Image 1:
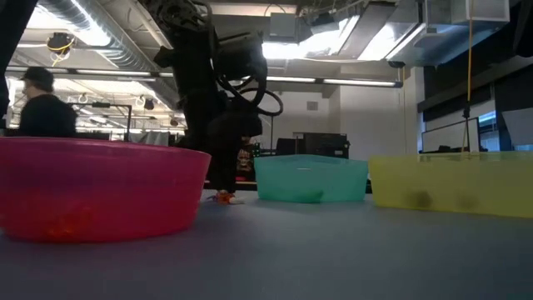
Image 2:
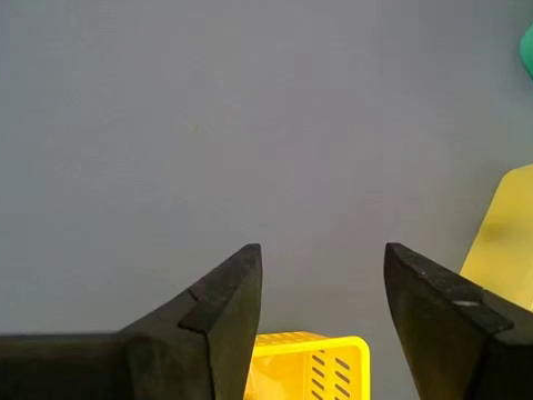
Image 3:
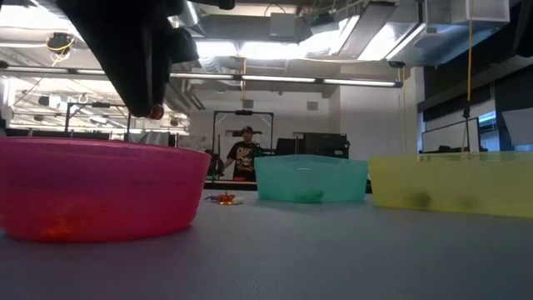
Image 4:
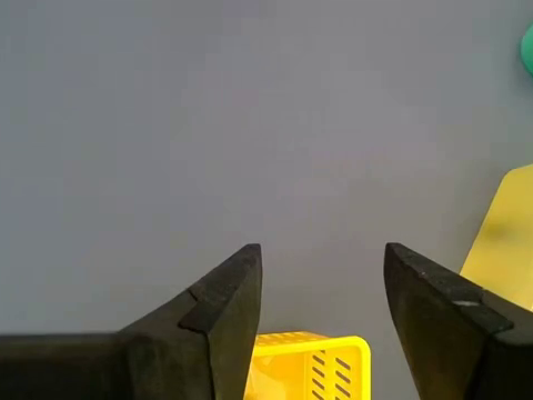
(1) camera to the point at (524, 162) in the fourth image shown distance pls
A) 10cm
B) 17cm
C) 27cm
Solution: C
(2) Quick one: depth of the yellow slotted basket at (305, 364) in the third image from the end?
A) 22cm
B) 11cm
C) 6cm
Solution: A
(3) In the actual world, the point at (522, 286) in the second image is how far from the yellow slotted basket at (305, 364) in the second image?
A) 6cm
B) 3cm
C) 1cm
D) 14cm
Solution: D
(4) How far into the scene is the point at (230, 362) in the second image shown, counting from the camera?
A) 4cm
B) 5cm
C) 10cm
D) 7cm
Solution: D
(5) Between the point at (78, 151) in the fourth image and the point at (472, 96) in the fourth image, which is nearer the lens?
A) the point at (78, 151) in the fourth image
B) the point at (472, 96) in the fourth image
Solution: A
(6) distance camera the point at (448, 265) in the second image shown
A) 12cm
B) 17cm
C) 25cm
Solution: C
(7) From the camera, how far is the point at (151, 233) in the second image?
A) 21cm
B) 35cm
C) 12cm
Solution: A
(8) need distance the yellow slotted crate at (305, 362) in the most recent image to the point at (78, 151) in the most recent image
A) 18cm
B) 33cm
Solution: A
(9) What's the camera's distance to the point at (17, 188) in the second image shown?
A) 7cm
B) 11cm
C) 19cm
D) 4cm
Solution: C
